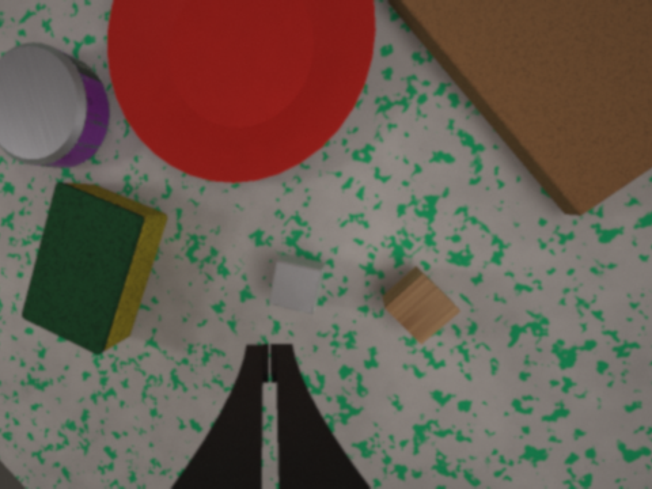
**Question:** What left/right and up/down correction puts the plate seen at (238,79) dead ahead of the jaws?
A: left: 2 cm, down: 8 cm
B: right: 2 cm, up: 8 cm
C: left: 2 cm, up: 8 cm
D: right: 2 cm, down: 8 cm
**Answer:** C: left: 2 cm, up: 8 cm

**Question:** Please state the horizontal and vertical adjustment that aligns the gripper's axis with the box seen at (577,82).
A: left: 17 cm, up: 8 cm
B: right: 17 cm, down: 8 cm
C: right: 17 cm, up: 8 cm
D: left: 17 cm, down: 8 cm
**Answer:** C: right: 17 cm, up: 8 cm

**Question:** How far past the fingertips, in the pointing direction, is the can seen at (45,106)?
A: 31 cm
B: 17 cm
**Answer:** B: 17 cm

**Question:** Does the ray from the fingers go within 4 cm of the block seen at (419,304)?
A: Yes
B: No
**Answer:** B: No

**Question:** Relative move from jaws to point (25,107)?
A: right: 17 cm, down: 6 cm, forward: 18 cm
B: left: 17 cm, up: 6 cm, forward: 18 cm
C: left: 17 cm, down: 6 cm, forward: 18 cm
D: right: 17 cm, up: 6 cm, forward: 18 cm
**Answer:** B: left: 17 cm, up: 6 cm, forward: 18 cm

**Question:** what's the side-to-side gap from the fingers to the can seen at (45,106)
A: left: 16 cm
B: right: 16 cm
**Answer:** A: left: 16 cm

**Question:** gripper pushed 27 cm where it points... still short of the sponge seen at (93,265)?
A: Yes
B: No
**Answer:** B: No

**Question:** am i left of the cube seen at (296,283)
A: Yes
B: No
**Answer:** A: Yes

